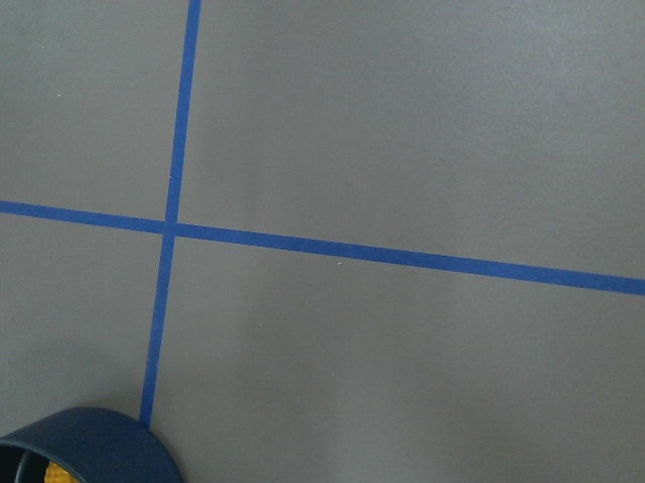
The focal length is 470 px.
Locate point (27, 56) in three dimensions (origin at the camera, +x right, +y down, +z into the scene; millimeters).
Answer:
(-241, -150, 378)

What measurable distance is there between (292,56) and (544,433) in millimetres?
309

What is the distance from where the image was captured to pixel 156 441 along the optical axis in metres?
0.344

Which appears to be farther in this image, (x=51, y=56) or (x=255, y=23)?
(x=51, y=56)

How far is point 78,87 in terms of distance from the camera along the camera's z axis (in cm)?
36.9

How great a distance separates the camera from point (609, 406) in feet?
0.966

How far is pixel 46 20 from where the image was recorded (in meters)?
0.376

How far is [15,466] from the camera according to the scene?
0.366m

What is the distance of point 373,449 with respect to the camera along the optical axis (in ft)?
1.054

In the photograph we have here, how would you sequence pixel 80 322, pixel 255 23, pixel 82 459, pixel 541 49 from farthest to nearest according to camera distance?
pixel 80 322 > pixel 255 23 > pixel 541 49 > pixel 82 459

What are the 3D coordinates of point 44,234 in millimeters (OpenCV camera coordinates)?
(-223, -4, 373)

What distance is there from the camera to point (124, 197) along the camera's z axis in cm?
36.0

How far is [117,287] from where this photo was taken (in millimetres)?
360

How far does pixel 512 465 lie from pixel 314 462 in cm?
13.3

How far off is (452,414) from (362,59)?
0.252 m

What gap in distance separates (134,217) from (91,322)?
3.53 inches

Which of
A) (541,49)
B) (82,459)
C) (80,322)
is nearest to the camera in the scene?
(82,459)

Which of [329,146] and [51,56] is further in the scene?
[51,56]

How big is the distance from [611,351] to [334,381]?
18.1 centimetres

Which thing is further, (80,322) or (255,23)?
(80,322)

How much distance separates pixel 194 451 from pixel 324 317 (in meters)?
0.142

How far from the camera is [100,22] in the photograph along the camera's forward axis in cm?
36.7

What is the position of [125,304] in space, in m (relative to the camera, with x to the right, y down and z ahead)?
(-0.152, 0.050, 0.358)
